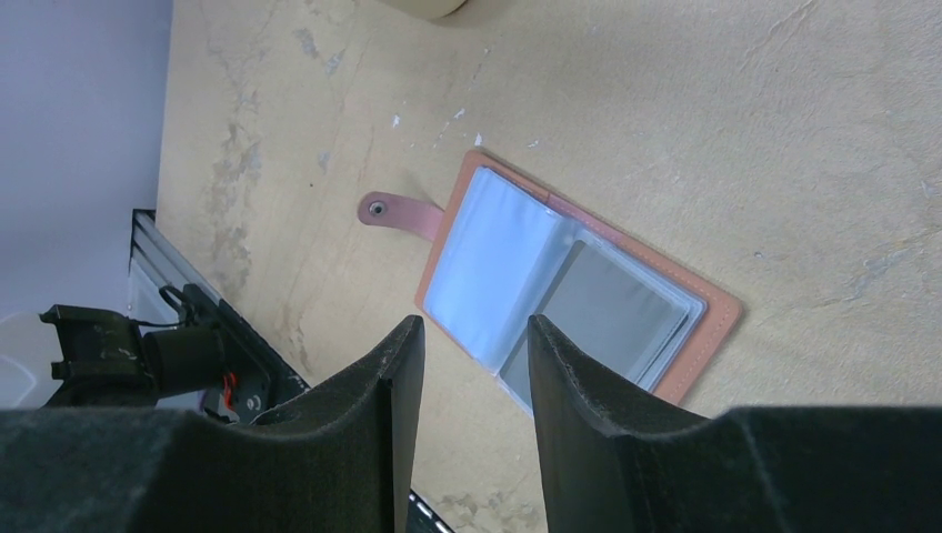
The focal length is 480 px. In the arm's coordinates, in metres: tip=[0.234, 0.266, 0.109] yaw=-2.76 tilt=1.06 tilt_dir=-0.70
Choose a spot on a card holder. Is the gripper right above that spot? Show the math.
Card holder: pixel (528, 258)
Going straight down, the gripper lands at: (602, 305)
Offset right in the picture ~ -0.040 m
Offset up in the picture ~ 0.022 m
Picture right, in the arm's axes = (cos(yaw), sin(yaw)) = (cos(-2.76), sin(-2.76)) = (-0.928, -0.372)
Picture up, in the arm's axes = (-sin(yaw), cos(yaw)) = (0.372, -0.928)
Move = offset right * picture right + offset up * picture up = -0.040 * (-0.928, -0.372) + 0.022 * (0.372, -0.928) = (0.045, -0.006) m
Goal = tip + move = (0.234, 0.266) + (0.045, -0.006) = (0.279, 0.260) m
Length of the move = sqrt(0.045**2 + (-0.006)**2) = 0.045 m
Lined up (within 0.02 m)? 0.045 >= 0.02, so no
